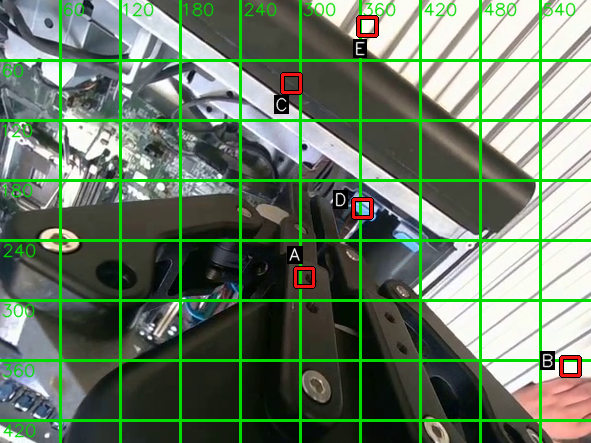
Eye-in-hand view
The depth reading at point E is 290 mm.
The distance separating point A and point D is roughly 114 mm.
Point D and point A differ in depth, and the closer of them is point A.
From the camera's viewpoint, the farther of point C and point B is point B.
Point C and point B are 476 mm apart.
